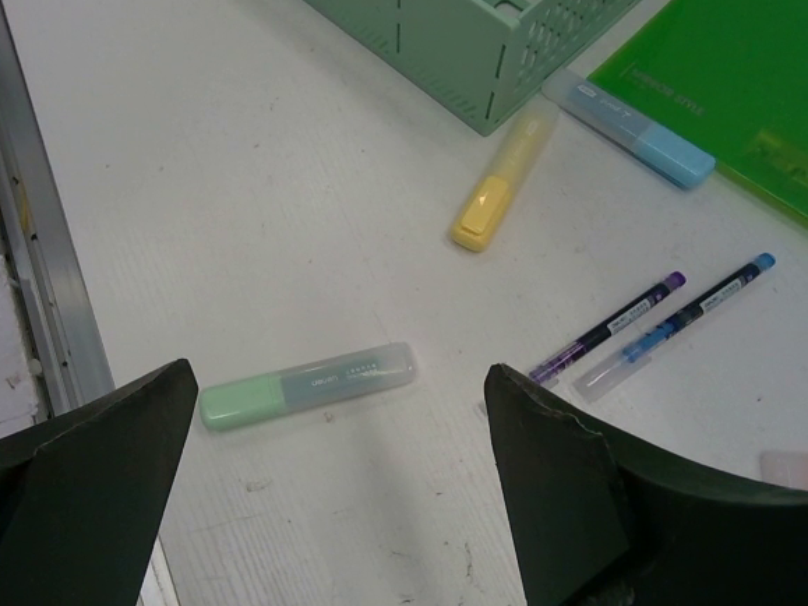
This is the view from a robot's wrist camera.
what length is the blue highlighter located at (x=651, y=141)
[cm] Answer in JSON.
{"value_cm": 11.6}

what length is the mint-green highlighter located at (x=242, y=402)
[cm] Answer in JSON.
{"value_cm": 11.8}

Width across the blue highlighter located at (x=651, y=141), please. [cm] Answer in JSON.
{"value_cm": 2.2}

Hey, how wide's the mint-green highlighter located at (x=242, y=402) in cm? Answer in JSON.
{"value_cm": 2.3}

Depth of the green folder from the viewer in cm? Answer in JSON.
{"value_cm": 36.5}

